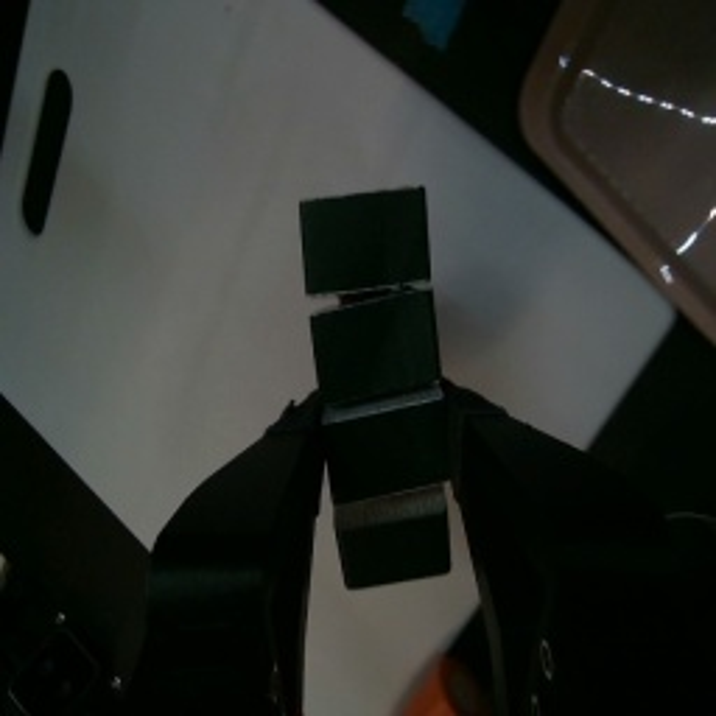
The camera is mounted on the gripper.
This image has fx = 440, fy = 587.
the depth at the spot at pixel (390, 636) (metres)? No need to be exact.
0.26 m
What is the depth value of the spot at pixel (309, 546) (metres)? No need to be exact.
0.12 m
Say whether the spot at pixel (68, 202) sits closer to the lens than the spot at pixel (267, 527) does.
No
